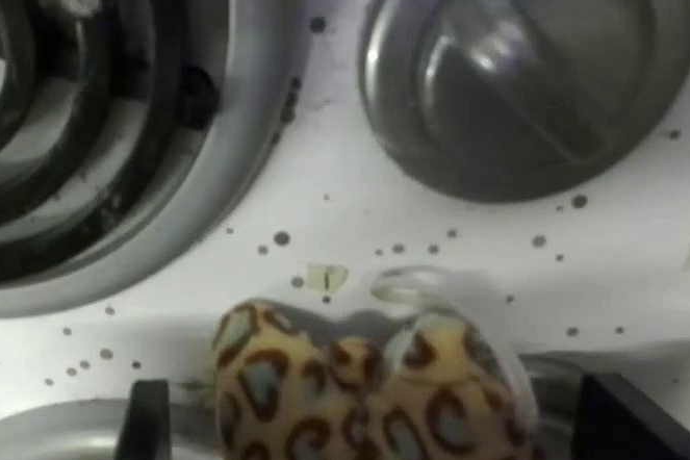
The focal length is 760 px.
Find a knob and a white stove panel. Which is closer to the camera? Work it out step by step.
Knob: pixel (528, 68), depth ~ 12.1 cm
White stove panel: pixel (18, 359), depth ~ 18.3 cm
Depths: 12.1 < 18.3
Closer to the camera: knob
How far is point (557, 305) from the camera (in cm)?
15.6
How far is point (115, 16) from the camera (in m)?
0.122
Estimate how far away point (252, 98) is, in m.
0.128
